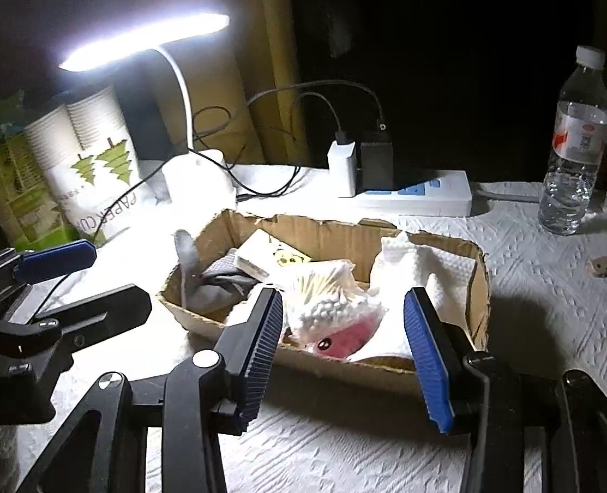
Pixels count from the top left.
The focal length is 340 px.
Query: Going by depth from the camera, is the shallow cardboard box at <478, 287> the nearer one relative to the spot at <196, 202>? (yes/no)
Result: Yes.
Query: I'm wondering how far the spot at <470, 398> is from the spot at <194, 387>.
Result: 6.8 centimetres.
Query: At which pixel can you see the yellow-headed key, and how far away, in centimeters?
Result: No yellow-headed key in view.
